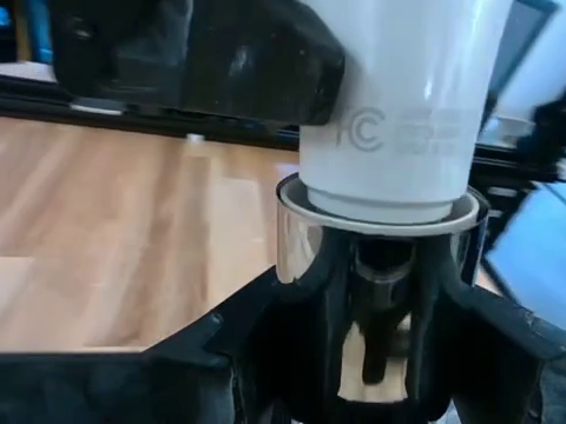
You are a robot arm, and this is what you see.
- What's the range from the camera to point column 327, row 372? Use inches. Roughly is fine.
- 3 in
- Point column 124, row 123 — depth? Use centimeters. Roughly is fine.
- 49 cm
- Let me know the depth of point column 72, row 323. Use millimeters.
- 267 mm
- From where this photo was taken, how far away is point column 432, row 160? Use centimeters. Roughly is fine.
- 6 cm
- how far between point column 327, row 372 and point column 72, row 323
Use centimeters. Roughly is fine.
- 25 cm
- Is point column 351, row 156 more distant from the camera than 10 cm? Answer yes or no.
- no
